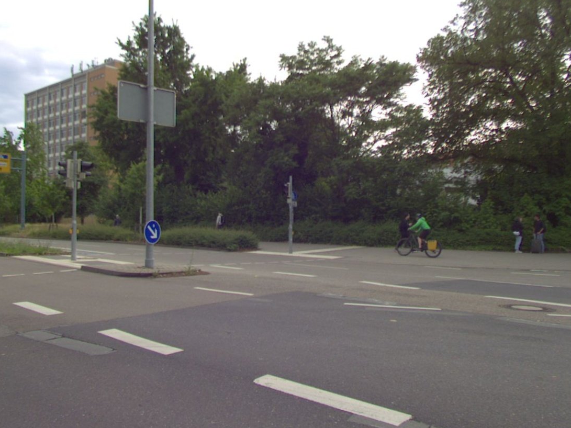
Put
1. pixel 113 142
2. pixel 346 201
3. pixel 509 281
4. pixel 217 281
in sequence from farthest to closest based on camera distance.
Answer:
pixel 113 142 → pixel 346 201 → pixel 509 281 → pixel 217 281

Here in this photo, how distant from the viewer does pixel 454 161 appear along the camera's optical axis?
37.2 m

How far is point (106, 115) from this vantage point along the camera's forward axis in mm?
42771

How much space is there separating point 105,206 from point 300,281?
45.1 m

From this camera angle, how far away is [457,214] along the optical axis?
2655 centimetres

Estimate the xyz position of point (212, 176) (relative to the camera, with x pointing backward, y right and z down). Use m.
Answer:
(-54.95, -7.73, -3.92)

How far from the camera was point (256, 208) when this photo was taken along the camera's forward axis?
35.2 m

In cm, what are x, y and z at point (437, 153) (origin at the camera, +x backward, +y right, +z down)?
(-3365, 958, -376)

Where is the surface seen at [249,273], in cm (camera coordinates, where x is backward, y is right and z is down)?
(-1439, -100, 160)

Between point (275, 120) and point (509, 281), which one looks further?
point (275, 120)

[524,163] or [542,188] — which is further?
[524,163]

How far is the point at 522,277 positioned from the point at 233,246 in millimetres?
13856

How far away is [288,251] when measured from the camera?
86.8 ft

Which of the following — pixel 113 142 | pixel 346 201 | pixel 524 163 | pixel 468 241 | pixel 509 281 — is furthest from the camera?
pixel 113 142

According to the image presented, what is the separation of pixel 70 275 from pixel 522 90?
2519cm

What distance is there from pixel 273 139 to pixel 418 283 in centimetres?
2258

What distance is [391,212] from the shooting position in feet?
94.7

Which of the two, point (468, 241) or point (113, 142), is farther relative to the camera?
point (113, 142)

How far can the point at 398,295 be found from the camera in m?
10.1

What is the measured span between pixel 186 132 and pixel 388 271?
1051 inches

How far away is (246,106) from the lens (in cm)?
3529

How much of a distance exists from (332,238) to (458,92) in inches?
398

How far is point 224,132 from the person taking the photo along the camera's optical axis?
4020 centimetres
